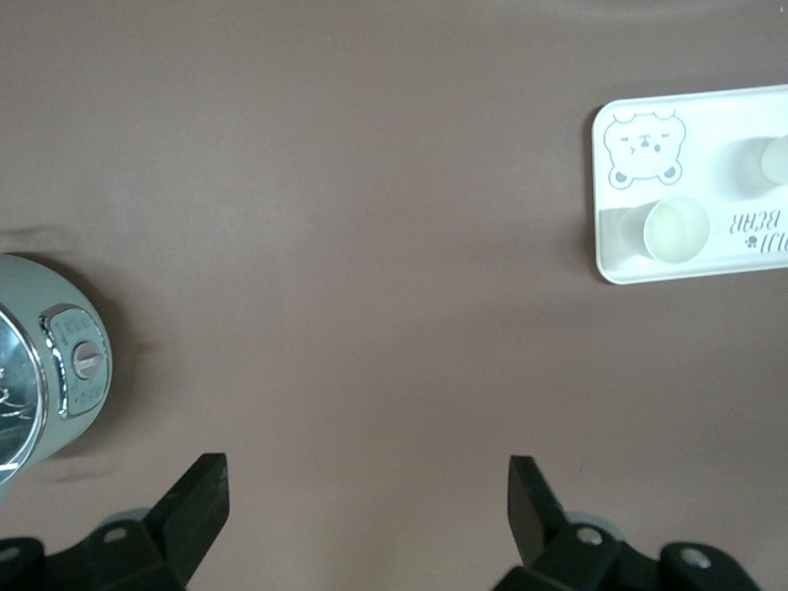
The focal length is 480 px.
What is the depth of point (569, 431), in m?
0.637
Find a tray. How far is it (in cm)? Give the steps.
Location: (691, 148)
Edges: (684, 95), (701, 274)
Span in pixels = sqrt((701 - 684)^2 + (274 - 95)^2) = 180 px
Physical span: about 22.2 cm
Depth = focal length * physical span / span in pixels = 480 * 22.2 / 180 = 59.2 cm
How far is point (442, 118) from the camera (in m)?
0.569
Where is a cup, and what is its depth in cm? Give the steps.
Location: (666, 230)
Edges: (663, 200), (663, 261)
Span in pixels = 261 - 200 = 61 px
Physical span: about 7.0 cm
Depth = focal length * physical span / span in pixels = 480 * 7.0 / 61 = 55.1 cm
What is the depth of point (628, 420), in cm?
63.9
